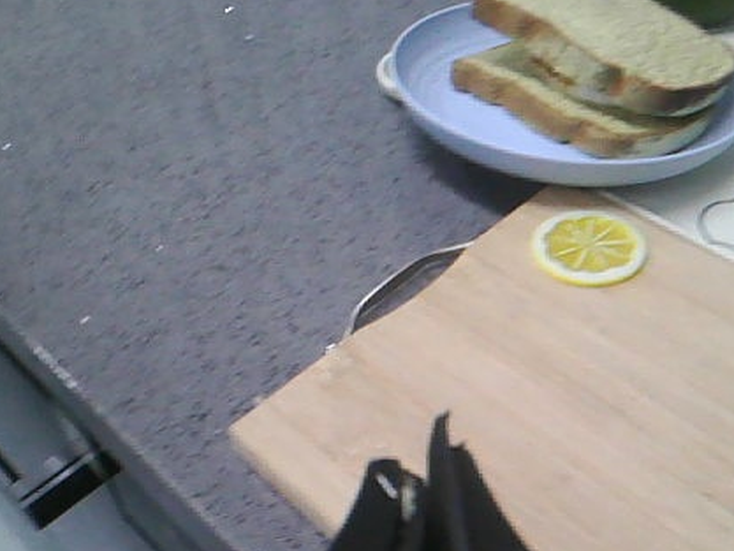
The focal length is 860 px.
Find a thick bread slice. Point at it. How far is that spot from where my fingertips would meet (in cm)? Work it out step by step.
Where the fingertips would meet: at (428, 522), depth ≈ 11.7 cm
Thick bread slice: at (500, 76), depth ≈ 53.4 cm
Forward = object depth − fingertip depth = 53.4 − 11.7 = 41.7 cm
Right of the fingertips ≈ 5.5 cm
Down from the fingertips ≈ -16.0 cm
Distance = √(forward² + right² + down²) = √(41.7² + 5.5² + (-16.0)²) = 45.0 cm
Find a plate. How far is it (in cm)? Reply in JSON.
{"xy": [453, 39], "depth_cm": 58.7}
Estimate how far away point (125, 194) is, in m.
0.526
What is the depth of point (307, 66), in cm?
63.1
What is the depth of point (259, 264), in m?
0.476
